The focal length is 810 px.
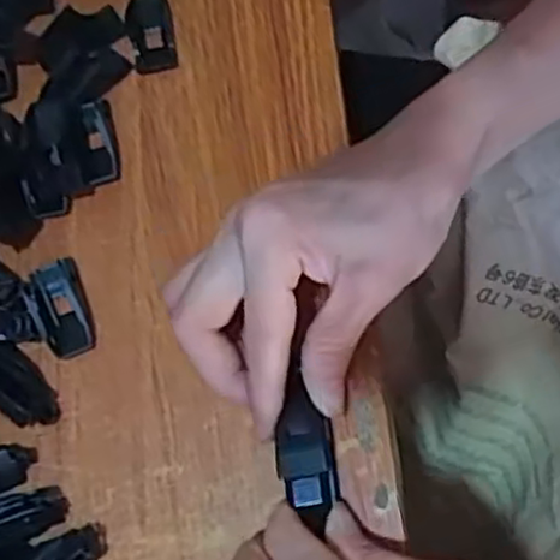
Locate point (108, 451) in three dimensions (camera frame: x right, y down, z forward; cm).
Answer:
(-6.5, 6.7, 33.0)

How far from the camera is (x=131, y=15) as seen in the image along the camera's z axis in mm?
394

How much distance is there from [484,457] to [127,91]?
34.2cm

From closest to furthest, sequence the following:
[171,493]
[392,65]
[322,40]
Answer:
[171,493]
[322,40]
[392,65]

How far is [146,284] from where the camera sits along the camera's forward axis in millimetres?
350

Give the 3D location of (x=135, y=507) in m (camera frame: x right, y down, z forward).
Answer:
(-0.054, 0.087, 0.320)

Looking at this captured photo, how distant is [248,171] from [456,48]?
146 millimetres

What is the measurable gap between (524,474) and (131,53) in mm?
353

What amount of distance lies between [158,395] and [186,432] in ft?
0.07

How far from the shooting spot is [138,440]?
1.080ft

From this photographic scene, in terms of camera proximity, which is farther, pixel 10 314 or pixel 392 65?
pixel 392 65

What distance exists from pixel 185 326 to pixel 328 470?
0.07 m

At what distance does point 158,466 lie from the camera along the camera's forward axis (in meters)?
0.32

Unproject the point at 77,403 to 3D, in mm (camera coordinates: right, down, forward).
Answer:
(-79, 49, 339)

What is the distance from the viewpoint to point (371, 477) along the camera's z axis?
30.5 cm

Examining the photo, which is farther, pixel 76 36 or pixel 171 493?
pixel 76 36

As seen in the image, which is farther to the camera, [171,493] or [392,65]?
[392,65]

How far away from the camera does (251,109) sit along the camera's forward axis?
370 mm

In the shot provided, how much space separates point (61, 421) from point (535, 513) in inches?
12.22

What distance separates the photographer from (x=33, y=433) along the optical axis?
1.109 ft

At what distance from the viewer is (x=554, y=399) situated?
0.49 metres

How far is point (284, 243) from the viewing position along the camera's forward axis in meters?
0.27

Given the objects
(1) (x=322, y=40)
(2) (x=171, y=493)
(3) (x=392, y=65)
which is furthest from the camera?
(3) (x=392, y=65)
